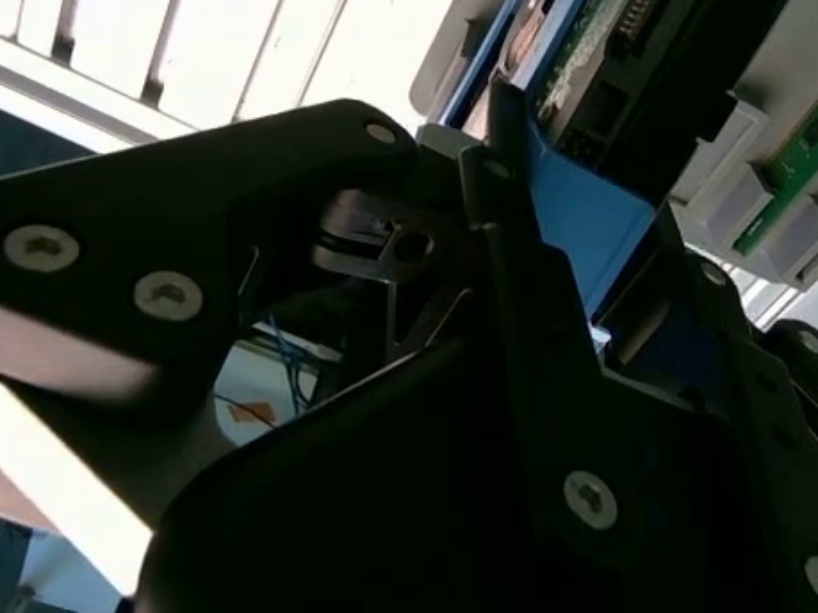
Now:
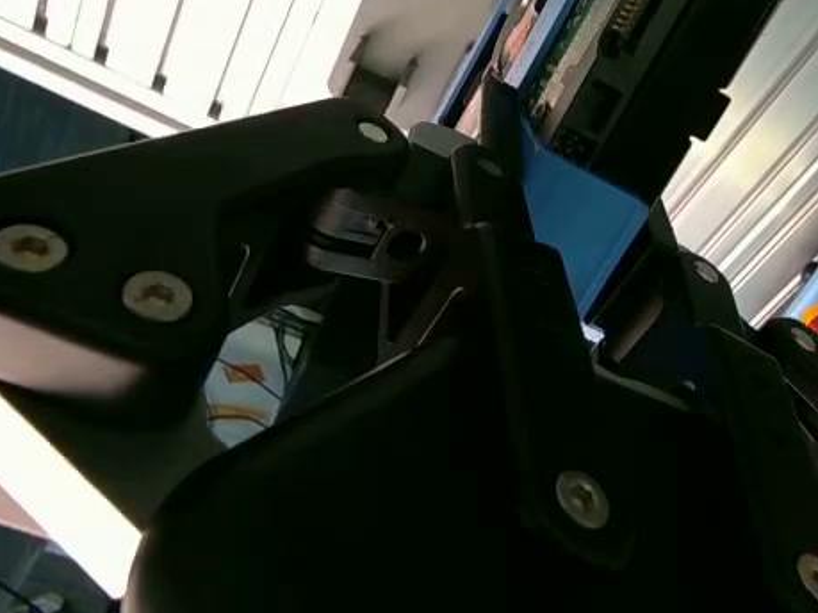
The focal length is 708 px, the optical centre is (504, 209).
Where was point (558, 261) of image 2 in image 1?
on the gripper
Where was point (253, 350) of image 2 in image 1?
[263, 388]
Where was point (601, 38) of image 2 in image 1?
moved
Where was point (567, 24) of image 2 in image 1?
moved
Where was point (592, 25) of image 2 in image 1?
moved
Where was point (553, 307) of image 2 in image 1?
on the gripper
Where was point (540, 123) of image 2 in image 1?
moved
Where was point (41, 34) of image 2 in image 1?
out of view
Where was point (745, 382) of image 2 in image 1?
on the gripper
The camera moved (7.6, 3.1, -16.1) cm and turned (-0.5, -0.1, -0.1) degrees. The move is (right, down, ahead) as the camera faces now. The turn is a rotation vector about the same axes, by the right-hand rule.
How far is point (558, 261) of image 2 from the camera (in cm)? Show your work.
In image 1: it moves with the camera, so can't triangulate
Estimated depth ≈ 9.9 cm
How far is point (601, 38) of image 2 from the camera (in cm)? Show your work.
In image 1: it moved, so can't triangulate
Estimated depth ≈ 13.2 cm
